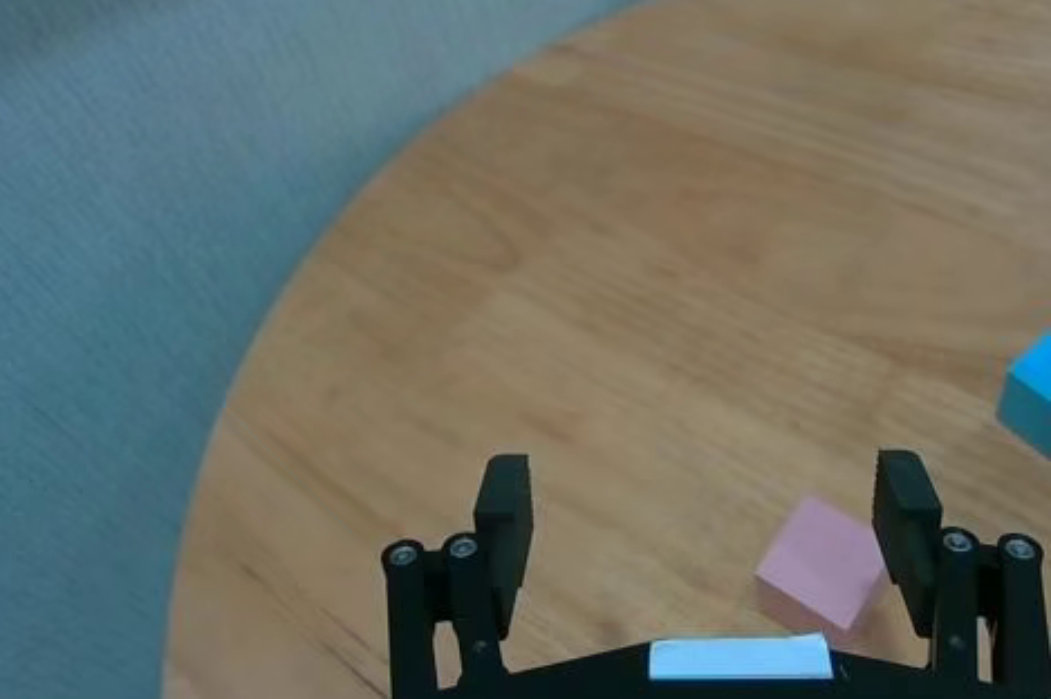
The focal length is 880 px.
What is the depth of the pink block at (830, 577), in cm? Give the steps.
Actual span ≈ 3.0 cm
Endpoints: (772, 546), (868, 598)
Apparent span = √((868 - 772)² + (598 - 546)²) = 109 px
Depth = focal length · actual span / apparent span = 880 · 3.0 / 109 = 24.2 cm
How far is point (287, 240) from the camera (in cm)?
46.3
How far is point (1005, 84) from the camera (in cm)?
42.4
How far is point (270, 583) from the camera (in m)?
0.308
